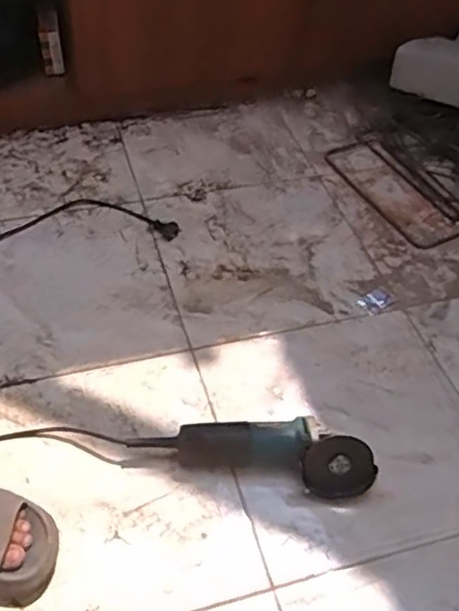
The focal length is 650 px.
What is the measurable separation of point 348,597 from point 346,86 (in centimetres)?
119.1

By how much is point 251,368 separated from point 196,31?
83.8 centimetres

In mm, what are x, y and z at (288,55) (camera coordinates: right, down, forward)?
(146, -617, 1594)

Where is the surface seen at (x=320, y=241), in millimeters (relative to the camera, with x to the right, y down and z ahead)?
(182, -130, 1318)

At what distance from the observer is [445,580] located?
875mm

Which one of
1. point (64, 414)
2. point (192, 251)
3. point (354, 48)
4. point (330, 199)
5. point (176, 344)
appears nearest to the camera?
point (64, 414)

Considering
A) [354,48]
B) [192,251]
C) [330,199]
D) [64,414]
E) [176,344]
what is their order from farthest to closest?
[354,48]
[330,199]
[192,251]
[176,344]
[64,414]

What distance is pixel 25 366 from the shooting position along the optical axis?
3.461 ft

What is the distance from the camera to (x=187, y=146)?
1.499 meters

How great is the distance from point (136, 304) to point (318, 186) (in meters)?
0.538

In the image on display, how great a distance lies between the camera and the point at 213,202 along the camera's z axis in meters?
1.384

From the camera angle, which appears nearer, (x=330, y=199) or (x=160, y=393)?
(x=160, y=393)

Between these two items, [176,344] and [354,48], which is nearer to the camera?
[176,344]

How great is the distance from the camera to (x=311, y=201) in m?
1.420

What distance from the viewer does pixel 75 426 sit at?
98.8 centimetres

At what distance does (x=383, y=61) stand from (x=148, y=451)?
1.192m

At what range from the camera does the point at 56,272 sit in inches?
47.16

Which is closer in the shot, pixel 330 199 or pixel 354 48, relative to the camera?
pixel 330 199

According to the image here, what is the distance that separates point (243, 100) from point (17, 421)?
3.408ft

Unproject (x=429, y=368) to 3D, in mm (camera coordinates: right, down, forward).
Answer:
(337, 107, 1119)

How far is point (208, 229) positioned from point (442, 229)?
1.613ft

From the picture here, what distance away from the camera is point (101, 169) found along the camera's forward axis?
1.417 m

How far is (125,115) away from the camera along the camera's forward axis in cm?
155.4
